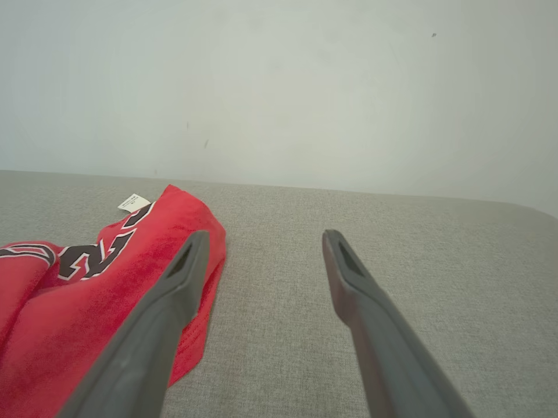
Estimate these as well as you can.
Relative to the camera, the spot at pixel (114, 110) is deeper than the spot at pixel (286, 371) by 347 millimeters.
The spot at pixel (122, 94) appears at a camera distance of 505 millimeters.
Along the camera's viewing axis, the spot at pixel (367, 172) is 542 millimeters out.
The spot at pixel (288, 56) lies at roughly 452 millimeters from the camera.
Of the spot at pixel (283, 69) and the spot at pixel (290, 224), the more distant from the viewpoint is the spot at pixel (283, 69).
